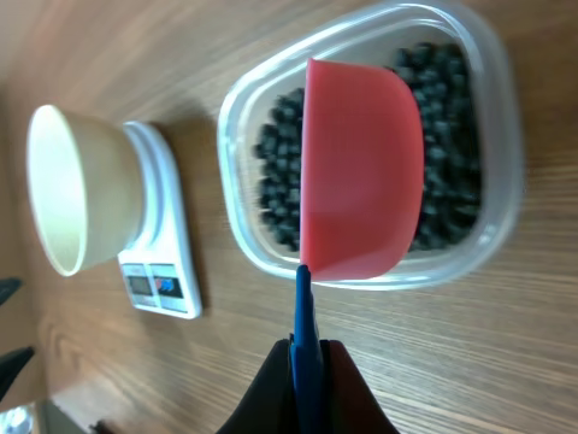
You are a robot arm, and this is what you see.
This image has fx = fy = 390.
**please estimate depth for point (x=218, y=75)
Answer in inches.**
13.9

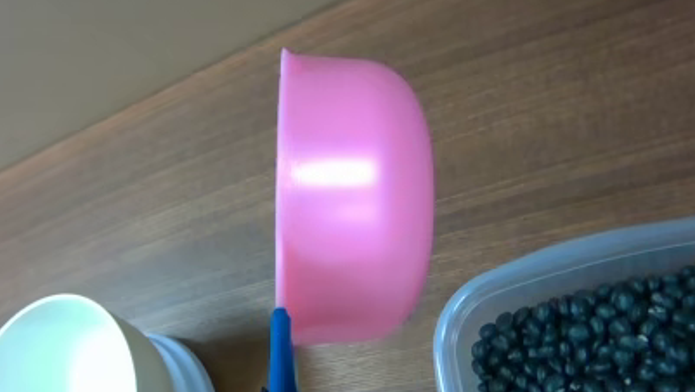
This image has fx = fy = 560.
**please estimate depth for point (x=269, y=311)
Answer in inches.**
16.1

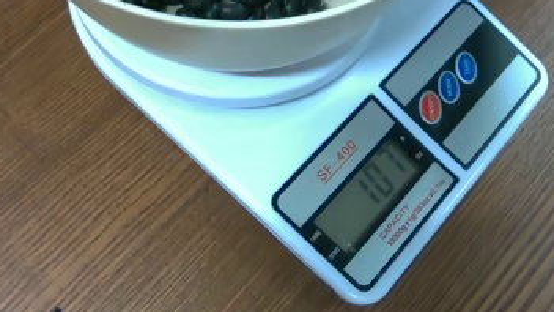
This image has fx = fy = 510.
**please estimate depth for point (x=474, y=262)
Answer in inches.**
9.1

